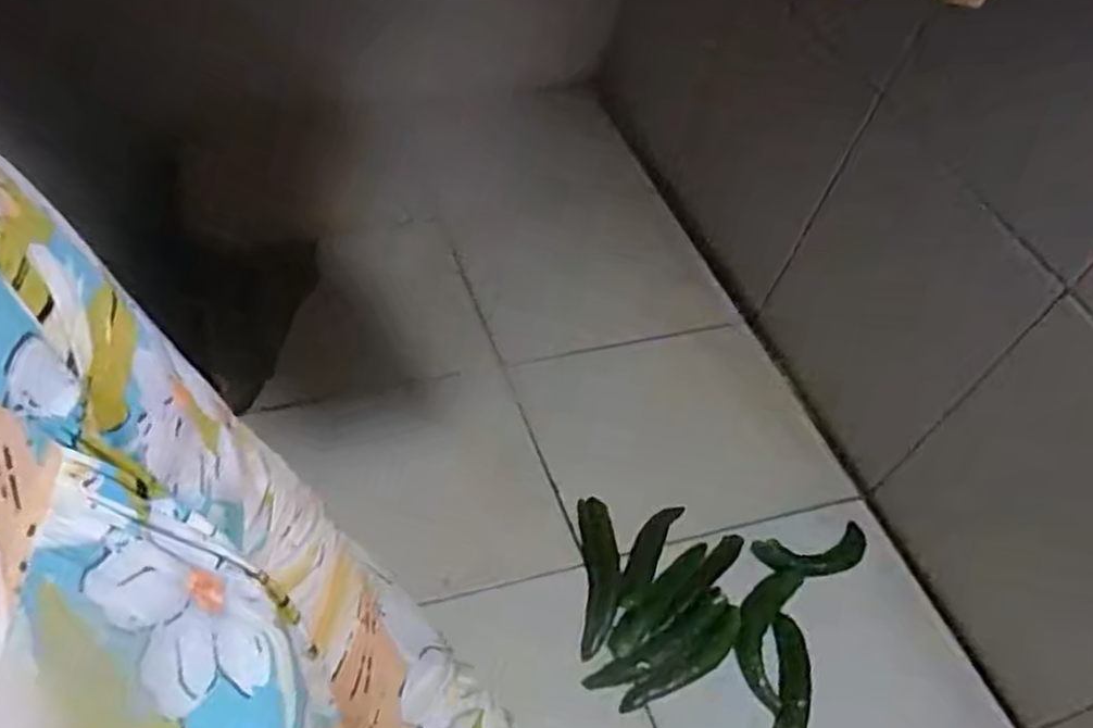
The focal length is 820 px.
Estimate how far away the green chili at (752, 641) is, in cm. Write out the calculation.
Endpoints: (792, 573), (765, 707)
Physical size ≈ 10.2 cm
Size in the image = √((792 − 765)² + (707 − 573)²) = 137 px
Depth = focal length × physical size / size in the image = 820 × 10.2 / 137 = 61.1 cm
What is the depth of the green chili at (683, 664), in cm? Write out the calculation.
Endpoints: (621, 712), (737, 610)
Physical size ≈ 11.0 cm
Size in the image = √((737 − 621)² + (712 − 610)²) = 154 px
Depth = focal length × physical size / size in the image = 820 × 11.0 / 154 = 58.6 cm
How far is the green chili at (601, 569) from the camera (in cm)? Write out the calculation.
Endpoints: (590, 496), (594, 656)
Physical size ≈ 12.1 cm
Size in the image = √((594 − 590)² + (656 − 496)²) = 160 px
Depth = focal length × physical size / size in the image = 820 × 12.1 / 160 = 62.0 cm
